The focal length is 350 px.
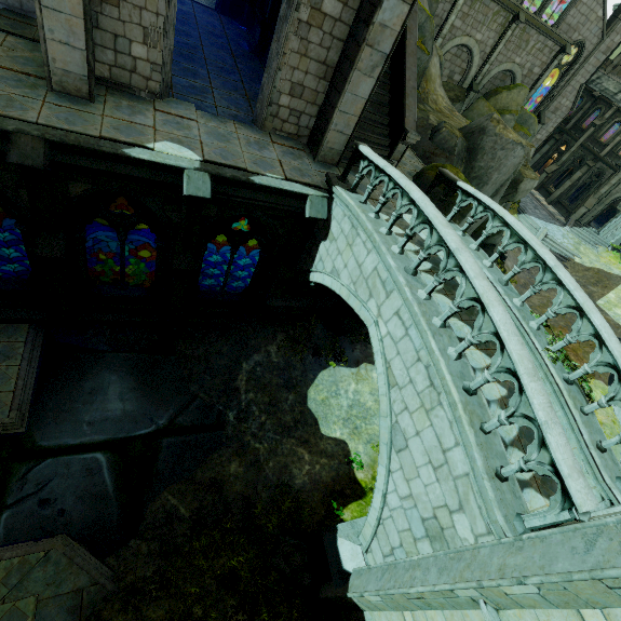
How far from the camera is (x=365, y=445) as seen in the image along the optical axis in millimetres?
12089

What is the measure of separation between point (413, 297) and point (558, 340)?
405 cm

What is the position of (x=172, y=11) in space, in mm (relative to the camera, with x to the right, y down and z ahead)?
(-3208, -6937, 8267)

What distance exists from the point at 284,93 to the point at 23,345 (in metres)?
10.6

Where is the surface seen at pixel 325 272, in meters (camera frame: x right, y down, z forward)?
(0.44, -1.08, 10.04)

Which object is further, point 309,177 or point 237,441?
point 237,441

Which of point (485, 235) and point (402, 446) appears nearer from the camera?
point (402, 446)

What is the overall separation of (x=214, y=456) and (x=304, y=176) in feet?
28.6

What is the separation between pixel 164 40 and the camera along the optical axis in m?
8.49

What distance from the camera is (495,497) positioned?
5100 millimetres

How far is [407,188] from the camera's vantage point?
7326 millimetres

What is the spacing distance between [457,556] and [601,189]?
40.6 meters

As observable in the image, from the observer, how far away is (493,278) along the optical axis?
8.75 metres

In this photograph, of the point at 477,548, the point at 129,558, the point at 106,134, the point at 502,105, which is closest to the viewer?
the point at 477,548

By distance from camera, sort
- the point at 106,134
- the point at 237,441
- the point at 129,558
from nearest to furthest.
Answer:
the point at 106,134, the point at 129,558, the point at 237,441

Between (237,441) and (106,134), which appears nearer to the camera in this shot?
(106,134)

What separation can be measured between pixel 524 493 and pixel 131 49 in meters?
12.5

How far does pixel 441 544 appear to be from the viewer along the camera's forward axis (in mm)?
6033

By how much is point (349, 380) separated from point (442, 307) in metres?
7.03

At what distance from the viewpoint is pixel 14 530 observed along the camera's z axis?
783cm

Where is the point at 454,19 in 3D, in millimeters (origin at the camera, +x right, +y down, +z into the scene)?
(9442, -19032, 23241)

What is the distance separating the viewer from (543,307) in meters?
24.5

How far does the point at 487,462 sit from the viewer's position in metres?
5.35
